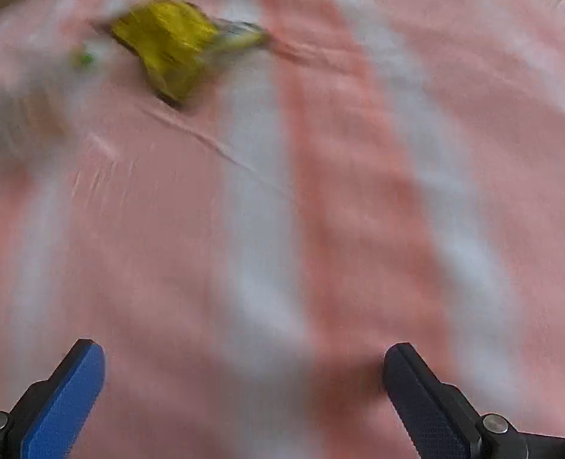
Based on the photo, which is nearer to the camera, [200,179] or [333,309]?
[333,309]

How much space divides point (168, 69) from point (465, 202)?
0.17 meters

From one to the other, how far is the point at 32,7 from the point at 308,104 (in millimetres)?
406

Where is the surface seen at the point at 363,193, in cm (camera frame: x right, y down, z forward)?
(3.4, -1.5, 15.3)

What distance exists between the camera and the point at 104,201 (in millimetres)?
167

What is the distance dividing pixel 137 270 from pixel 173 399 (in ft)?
0.19

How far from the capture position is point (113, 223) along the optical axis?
16.1 centimetres

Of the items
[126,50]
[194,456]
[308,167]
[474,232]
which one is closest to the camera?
[194,456]

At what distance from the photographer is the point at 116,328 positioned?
137mm

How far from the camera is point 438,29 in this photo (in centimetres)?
20.3

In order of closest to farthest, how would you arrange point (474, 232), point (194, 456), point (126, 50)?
point (194, 456), point (474, 232), point (126, 50)

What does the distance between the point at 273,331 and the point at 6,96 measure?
0.954 ft

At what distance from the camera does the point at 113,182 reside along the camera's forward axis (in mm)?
172

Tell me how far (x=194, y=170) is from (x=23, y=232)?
103 millimetres

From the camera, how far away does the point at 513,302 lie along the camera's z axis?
125 millimetres

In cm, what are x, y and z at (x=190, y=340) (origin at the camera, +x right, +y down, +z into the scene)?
(-3.4, 4.2, 13.3)

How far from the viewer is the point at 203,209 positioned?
158 mm

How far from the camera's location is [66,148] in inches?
7.43

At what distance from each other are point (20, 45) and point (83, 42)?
0.11 meters

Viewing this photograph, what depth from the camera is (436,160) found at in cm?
15.7

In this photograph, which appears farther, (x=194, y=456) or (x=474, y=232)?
(x=474, y=232)

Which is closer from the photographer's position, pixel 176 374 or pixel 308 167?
pixel 176 374

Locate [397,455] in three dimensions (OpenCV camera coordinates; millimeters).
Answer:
(42, 76, 106)
